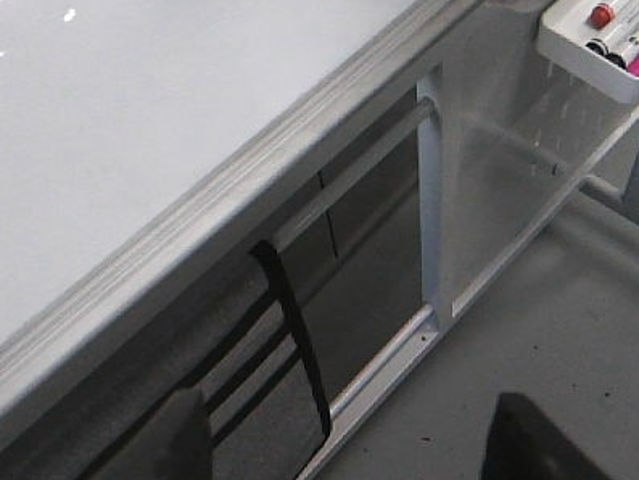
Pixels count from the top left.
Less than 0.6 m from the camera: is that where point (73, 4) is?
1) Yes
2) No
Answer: 1)
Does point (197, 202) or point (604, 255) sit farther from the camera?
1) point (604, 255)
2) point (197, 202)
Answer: 1)
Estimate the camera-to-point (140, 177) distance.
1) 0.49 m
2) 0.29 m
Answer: 2)
